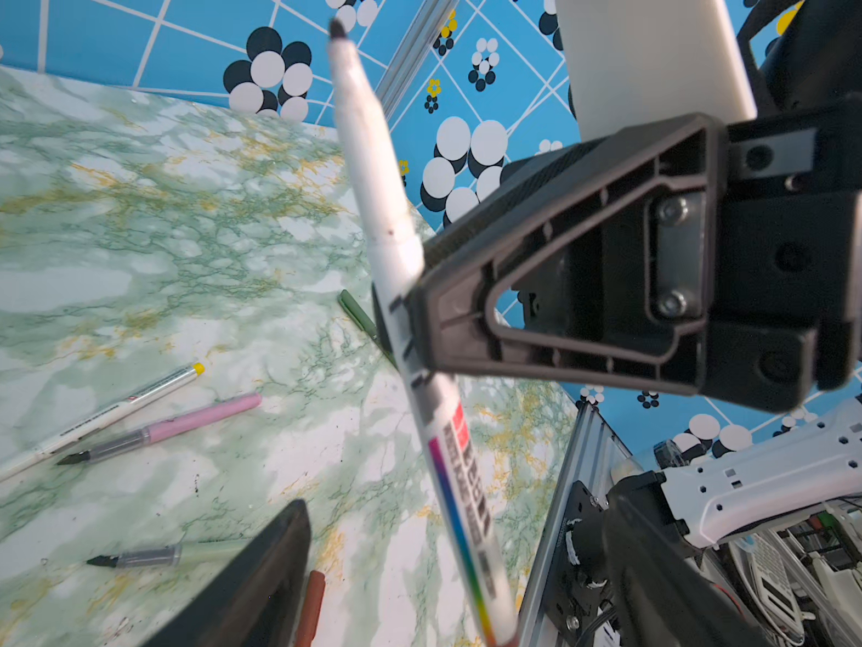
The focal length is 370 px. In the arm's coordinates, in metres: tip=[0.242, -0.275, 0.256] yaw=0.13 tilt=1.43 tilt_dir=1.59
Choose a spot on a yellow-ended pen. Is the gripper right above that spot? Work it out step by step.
Yellow-ended pen: at (95, 421)
Going straight down, the gripper lands: below the image
Error right in the image ≈ -0.120 m
Error up in the image ≈ 0.109 m
Image right, in the arm's axes = (cos(yaw), sin(yaw)) = (cos(0.13), sin(0.13)) = (0.992, 0.130)
Image up, in the arm's axes = (-sin(yaw), cos(yaw)) = (-0.130, 0.992)
Move = error right × image right + error up × image up = -0.120 × (0.992, 0.130) + 0.109 × (-0.130, 0.992) = (-0.133, 0.093) m
Target = tip + move = (0.242, -0.275) + (-0.133, 0.093) = (0.109, -0.182) m
Length of the move = √((-0.133)² + 0.093²) = 0.162 m
Lined up (within 0.02 m)? 0.162 ≥ 0.02, so no
